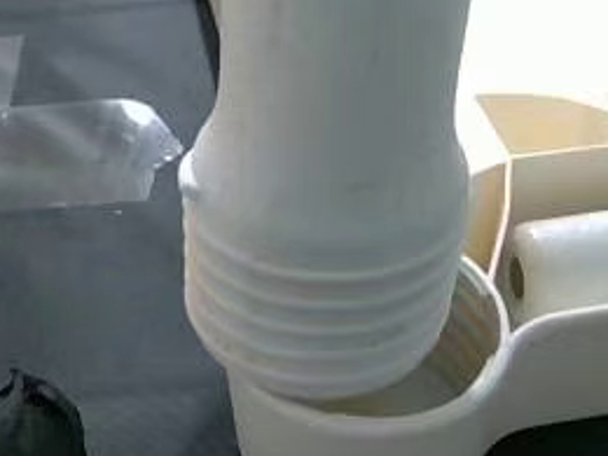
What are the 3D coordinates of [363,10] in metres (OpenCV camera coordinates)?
(0.007, -0.025, 0.115)

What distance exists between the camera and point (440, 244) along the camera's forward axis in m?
0.138

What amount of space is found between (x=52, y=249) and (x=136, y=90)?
86 mm

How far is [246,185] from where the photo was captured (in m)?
0.133

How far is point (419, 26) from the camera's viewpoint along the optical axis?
0.119 meters

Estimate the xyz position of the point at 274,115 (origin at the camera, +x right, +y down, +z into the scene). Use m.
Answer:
(-0.004, -0.014, 0.126)

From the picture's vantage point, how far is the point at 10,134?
0.290 meters

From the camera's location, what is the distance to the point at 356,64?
11.9 cm

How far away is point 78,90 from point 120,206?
70mm

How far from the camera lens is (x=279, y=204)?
0.431 ft

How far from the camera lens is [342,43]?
11.8 centimetres

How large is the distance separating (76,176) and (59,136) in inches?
0.87

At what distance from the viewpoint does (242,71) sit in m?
0.127

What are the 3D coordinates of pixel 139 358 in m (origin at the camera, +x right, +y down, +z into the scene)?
(-0.037, 0.030, 0.216)

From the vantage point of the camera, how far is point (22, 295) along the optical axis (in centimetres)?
23.3
